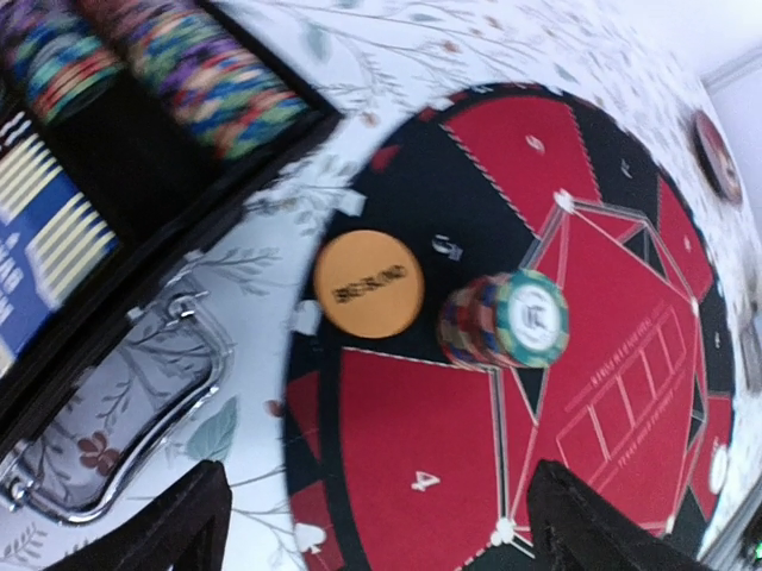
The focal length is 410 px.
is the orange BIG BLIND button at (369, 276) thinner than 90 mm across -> Yes
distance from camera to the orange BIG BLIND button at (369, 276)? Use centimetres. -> 17.9 cm
